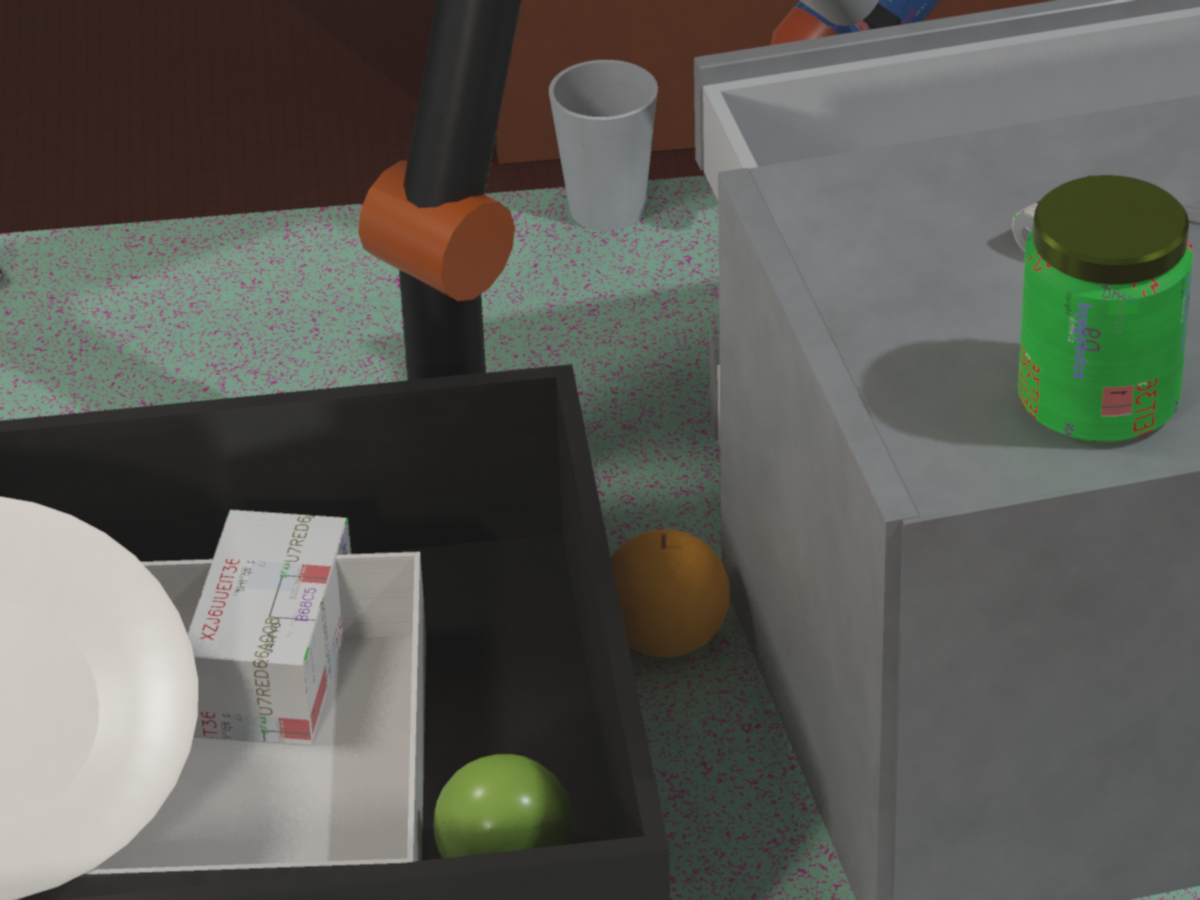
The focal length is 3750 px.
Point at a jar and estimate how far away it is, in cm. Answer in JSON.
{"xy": [1105, 308], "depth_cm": 176.8}
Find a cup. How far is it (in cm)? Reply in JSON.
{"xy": [604, 140], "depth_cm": 241.9}
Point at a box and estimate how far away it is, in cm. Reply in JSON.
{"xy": [268, 627], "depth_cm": 207.2}
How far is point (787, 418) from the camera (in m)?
1.95
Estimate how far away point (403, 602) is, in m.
2.14
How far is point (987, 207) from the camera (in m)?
1.98
